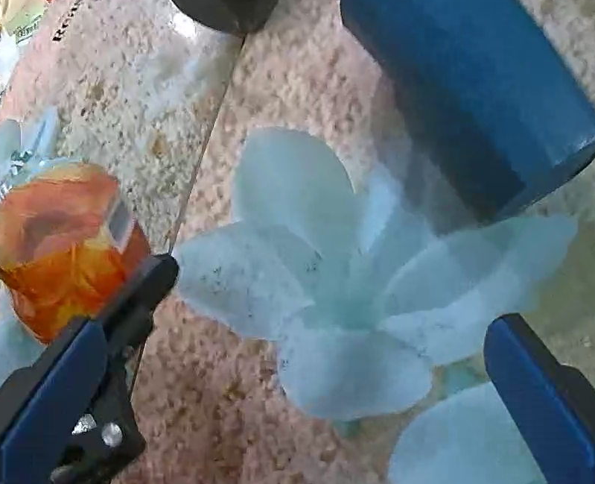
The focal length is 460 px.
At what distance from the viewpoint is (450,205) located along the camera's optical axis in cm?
19.5

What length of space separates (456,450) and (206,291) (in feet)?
0.474

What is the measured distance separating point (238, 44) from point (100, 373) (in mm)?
230

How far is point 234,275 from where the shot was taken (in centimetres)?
23.0

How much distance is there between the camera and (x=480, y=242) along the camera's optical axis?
186 mm

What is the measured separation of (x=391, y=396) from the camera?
186 mm

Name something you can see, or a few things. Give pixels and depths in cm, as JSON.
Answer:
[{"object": "blue cup", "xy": [473, 76], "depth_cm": 14.4}]

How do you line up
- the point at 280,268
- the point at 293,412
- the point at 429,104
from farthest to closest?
1. the point at 280,268
2. the point at 293,412
3. the point at 429,104

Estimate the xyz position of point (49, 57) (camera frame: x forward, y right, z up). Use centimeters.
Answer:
(37.7, -24.7, 17.5)

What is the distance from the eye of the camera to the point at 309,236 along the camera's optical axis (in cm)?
22.0

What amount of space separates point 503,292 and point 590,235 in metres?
0.046

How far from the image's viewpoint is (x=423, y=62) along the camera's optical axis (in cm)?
15.5

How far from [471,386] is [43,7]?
1187 mm

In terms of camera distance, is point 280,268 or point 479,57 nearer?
point 479,57

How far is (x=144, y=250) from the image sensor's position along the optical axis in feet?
0.565

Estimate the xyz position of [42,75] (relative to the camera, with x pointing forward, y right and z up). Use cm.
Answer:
(37.2, -24.9, 15.4)

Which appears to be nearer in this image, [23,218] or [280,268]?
[23,218]

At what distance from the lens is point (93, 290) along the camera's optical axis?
149 mm
